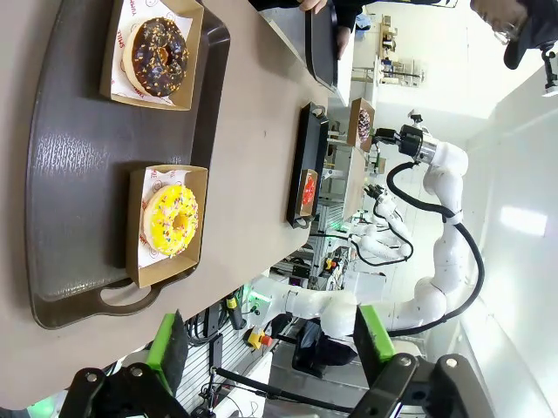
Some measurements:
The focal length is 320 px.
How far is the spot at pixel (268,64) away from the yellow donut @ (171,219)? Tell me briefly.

Looks like 0.44 m.

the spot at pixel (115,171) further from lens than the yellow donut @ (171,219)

No.

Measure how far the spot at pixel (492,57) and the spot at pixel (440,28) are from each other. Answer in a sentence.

It's about 0.92 m.

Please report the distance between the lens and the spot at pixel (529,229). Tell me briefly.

Roughly 2.38 m.

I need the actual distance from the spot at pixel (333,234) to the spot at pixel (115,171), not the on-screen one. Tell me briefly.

Straight line: 2.51 m.

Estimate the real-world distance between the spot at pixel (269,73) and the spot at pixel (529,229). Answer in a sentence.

It comes to 3.05 m.

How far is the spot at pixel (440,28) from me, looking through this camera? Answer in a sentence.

I'd estimate 3.83 m.

